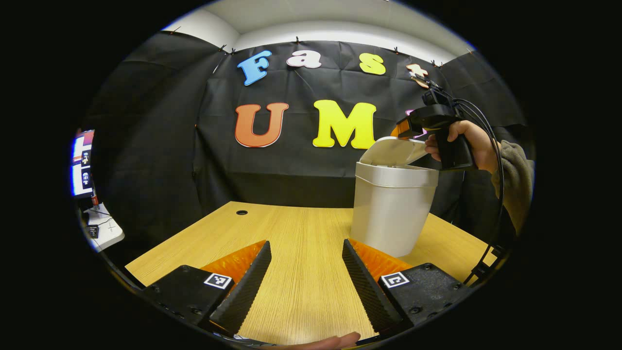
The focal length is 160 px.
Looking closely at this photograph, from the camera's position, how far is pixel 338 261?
13.17 inches

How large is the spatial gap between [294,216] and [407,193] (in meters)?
0.46

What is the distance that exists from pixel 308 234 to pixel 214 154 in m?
0.65

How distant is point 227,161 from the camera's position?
72.1 centimetres

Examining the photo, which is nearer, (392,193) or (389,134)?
(392,193)

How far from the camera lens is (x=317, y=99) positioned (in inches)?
28.35

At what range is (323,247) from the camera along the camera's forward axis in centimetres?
40.5

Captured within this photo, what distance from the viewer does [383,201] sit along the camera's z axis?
29.5cm

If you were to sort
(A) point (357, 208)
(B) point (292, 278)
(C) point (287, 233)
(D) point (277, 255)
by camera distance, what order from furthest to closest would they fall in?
(C) point (287, 233)
(A) point (357, 208)
(D) point (277, 255)
(B) point (292, 278)

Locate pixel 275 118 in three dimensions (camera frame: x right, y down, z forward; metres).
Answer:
(-0.170, -0.352, 0.721)

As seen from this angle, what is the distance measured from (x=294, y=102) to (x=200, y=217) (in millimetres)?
913

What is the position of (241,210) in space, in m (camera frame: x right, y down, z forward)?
(-0.311, 0.160, 0.651)

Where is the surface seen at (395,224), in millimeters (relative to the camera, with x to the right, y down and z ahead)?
(194, 115, 299)

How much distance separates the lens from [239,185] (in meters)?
0.74

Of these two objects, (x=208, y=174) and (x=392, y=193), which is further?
(x=208, y=174)

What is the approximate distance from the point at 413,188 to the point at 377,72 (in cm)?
93.2

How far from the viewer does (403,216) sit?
294 mm

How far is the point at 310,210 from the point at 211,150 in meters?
0.63

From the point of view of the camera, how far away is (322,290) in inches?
9.16

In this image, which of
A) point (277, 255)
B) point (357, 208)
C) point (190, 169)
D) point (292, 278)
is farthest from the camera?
point (190, 169)

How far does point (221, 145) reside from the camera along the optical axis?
708 millimetres

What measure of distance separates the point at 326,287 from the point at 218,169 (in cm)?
78.0

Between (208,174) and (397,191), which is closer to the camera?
(397,191)
